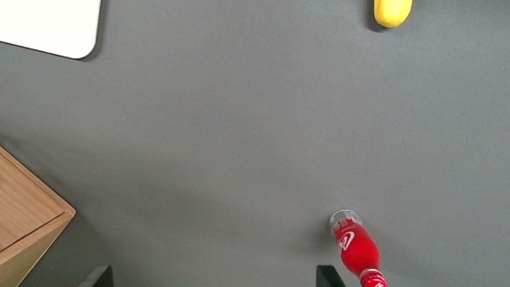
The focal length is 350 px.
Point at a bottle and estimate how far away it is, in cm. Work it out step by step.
Position in the image: (358, 252)
Opposite edges: (344, 263), (375, 243)
Size in pixels = √((375 − 344)² + (263 − 243)²) = 37 px
Physical size ≈ 5.1 cm
Distance = focal length × physical size ÷ size in pixels = 350 × 5.1 ÷ 37 = 48.2 cm
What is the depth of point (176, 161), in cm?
57.9
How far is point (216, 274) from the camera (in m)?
0.621
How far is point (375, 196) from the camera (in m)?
0.565
